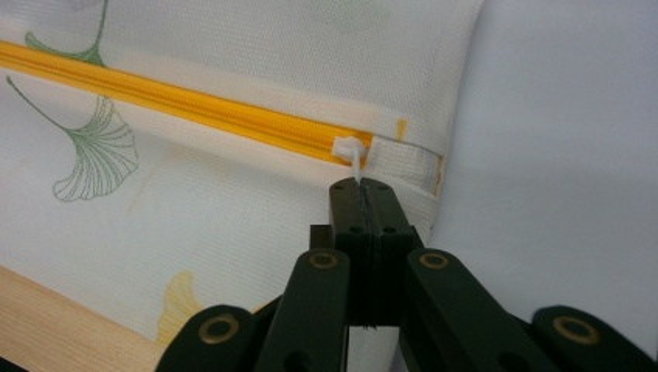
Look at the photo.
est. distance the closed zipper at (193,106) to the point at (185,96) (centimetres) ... 0.6
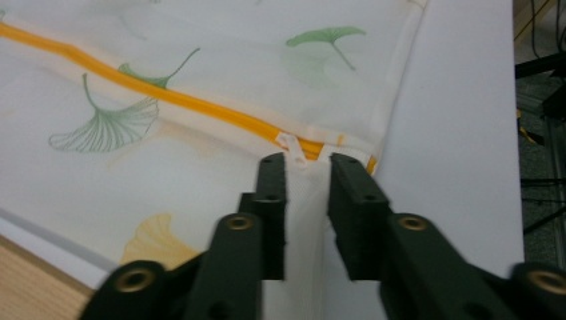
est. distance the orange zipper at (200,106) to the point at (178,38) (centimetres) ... 6.6
